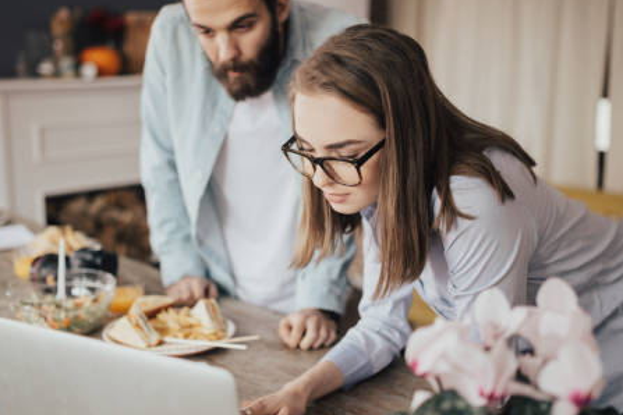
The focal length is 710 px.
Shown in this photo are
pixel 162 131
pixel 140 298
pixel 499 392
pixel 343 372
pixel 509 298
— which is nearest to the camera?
pixel 499 392

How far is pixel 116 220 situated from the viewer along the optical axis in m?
4.79

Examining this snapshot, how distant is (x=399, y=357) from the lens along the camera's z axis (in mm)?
1443

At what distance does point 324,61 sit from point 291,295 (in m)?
0.94

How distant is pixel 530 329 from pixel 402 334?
734 millimetres

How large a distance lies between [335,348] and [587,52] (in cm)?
352

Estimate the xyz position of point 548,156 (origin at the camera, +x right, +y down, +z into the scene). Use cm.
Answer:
(151, -32, 457)

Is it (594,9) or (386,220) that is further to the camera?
(594,9)

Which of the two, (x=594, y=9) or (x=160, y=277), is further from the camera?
(x=594, y=9)

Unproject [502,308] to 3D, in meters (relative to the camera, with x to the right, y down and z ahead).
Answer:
(0.19, 0.10, 0.70)

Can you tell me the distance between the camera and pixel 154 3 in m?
5.09

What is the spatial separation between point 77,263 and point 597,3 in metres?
3.54

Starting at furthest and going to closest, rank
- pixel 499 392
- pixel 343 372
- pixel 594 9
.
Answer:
1. pixel 594 9
2. pixel 343 372
3. pixel 499 392

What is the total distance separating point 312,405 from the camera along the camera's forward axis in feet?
4.08

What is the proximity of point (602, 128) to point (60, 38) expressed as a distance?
3430 millimetres

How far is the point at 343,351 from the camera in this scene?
4.30 ft

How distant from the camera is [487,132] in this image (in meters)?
1.19

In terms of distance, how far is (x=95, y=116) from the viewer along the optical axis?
462 centimetres

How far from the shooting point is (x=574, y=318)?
25.8 inches

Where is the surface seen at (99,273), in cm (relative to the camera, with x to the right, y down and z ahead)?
(-50, 16, 167)

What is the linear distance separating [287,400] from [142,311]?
509mm

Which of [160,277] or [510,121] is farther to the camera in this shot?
[510,121]

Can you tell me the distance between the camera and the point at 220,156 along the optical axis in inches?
74.0
